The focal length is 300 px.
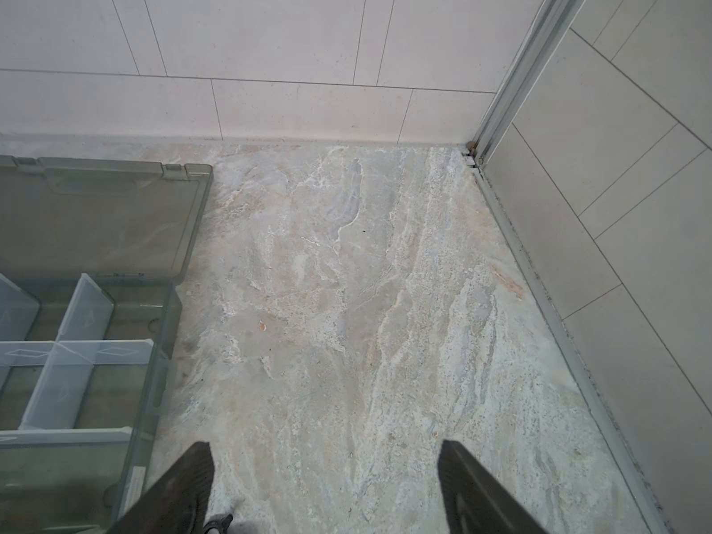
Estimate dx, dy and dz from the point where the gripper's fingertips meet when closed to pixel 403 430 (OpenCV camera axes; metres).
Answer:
(0.053, 0.092, 0.194)

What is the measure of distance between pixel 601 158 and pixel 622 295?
153 millimetres

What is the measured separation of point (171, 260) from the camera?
339 mm

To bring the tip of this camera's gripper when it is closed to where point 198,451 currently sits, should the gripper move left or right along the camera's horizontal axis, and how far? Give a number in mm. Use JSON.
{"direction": "left", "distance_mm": 37}

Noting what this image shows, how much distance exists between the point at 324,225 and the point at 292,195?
0.070 metres

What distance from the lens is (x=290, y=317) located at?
1.081 feet

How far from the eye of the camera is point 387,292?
371mm

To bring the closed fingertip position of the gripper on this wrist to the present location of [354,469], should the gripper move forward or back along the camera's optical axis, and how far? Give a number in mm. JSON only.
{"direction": "forward", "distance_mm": 168}

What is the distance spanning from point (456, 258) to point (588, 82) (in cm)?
25.4

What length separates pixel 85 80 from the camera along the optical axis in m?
0.384

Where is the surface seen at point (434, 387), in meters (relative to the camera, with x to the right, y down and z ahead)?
(0.080, 0.118, 0.314)

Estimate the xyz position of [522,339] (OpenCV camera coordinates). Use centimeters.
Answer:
(19.4, 8.0, 36.9)

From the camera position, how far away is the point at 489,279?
1.351 ft

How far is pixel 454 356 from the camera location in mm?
339

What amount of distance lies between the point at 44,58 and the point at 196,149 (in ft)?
0.636

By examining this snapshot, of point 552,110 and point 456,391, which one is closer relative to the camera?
point 456,391

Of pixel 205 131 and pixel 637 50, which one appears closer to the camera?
pixel 637 50

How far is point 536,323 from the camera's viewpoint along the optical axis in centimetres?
38.6

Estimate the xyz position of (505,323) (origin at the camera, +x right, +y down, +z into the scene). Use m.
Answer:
(0.178, 0.064, 0.378)

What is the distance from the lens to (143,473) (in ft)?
0.716

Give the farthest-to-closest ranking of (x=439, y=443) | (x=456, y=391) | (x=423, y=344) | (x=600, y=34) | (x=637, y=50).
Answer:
(x=600, y=34)
(x=637, y=50)
(x=423, y=344)
(x=456, y=391)
(x=439, y=443)

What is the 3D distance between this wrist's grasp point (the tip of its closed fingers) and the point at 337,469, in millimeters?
200

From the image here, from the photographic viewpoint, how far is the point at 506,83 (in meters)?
0.522

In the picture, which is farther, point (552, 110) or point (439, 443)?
point (552, 110)

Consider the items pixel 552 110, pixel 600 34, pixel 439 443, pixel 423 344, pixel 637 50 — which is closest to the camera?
pixel 439 443

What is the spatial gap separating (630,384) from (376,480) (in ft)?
0.980

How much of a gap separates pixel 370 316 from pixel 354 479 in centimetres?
15.2
